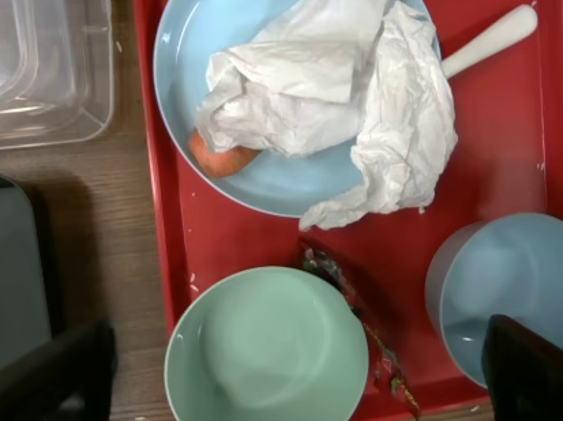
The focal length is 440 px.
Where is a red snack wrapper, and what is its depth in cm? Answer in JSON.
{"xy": [312, 260], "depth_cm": 29.1}
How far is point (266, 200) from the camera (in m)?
0.29
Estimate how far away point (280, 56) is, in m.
0.25
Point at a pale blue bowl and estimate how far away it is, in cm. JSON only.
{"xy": [507, 263], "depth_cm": 32.9}
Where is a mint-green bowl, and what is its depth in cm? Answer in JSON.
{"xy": [267, 356], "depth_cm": 30.1}
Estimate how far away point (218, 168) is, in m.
0.26
